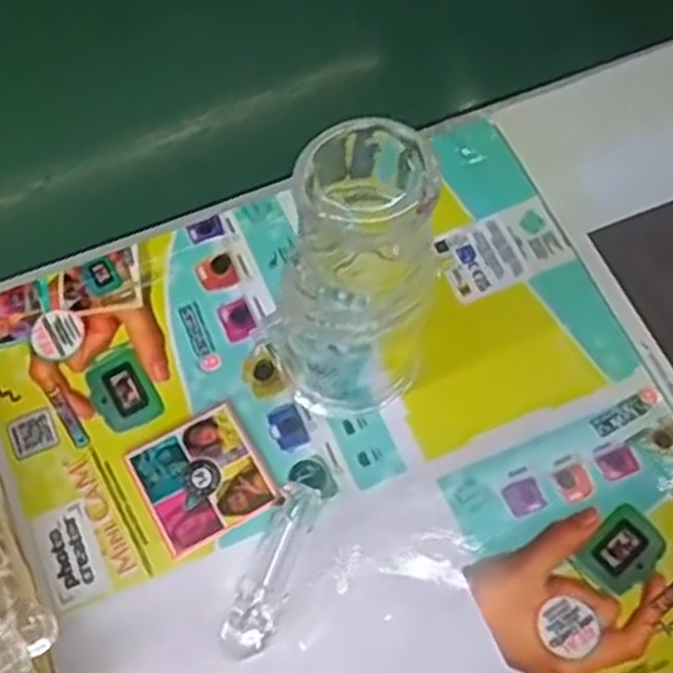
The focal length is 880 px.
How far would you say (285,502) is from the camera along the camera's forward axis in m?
0.445

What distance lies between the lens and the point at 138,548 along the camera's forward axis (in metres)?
0.436

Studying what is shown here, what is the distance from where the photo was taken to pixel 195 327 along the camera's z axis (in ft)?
1.594

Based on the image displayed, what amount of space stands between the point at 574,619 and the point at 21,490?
282 millimetres

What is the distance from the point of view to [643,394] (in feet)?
1.556

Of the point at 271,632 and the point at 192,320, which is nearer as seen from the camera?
the point at 271,632

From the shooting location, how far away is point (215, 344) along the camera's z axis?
0.482m

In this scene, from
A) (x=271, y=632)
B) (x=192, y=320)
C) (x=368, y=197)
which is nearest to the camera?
(x=368, y=197)

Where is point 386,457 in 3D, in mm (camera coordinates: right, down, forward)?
(26, 63, 460)

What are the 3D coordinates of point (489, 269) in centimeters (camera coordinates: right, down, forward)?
(8.7, -3.8, 50.5)

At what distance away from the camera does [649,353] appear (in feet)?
1.587

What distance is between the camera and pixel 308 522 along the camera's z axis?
441 millimetres

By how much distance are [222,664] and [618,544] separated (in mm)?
204

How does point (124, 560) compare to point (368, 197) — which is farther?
point (124, 560)

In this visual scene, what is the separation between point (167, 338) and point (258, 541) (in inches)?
4.88

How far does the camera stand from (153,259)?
0.500 m

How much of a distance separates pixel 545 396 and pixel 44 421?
0.882ft

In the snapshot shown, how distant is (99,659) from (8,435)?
0.127 meters

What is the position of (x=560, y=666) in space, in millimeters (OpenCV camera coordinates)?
(106, 156, 417)

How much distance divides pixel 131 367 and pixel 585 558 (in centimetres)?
25.6

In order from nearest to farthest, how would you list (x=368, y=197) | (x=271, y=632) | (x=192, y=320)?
(x=368, y=197), (x=271, y=632), (x=192, y=320)

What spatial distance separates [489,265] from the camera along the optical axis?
19.97 inches
